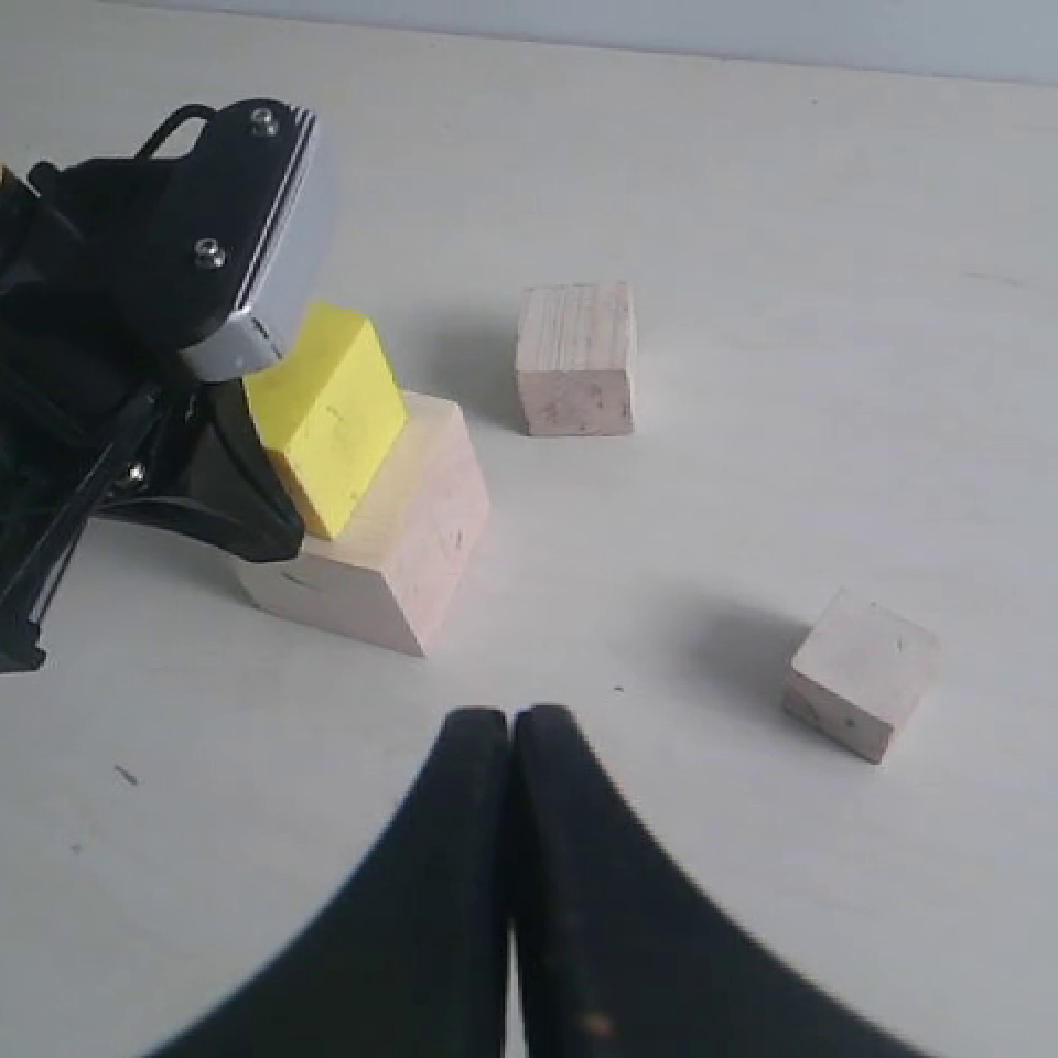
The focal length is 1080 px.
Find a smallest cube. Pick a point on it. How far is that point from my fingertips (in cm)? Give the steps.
Where the fingertips would meet: at (510, 791), depth ≈ 12.0 cm
Smallest cube: at (865, 666), depth ≈ 38.2 cm
Forward = object depth - fingertip depth = 38.2 - 12.0 = 26.2 cm
Right of the fingertips ≈ 12.7 cm
Down from the fingertips ≈ 3.0 cm
Straight-line distance = sqrt(forward^2 + right^2 + down^2) = sqrt(26.2^2 + 12.7^2 + 3.0^2) = 29.3 cm
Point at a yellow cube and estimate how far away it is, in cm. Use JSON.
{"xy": [327, 408], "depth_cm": 36.7}
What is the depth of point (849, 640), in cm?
38.8
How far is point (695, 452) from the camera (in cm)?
49.1
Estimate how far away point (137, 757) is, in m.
0.46
